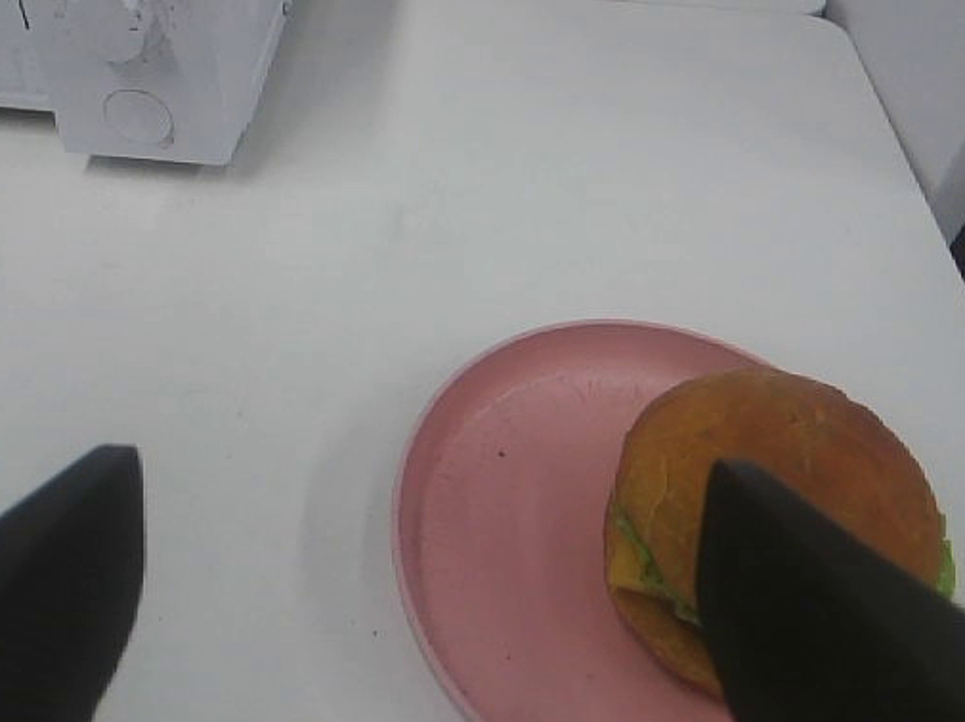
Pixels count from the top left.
1. With respect to the gripper, is the burger seen at (778, 488) located on the left or on the right?
Right
2. From this vantage point, how far off is the burger seen at (778, 488), in m?
0.115 m
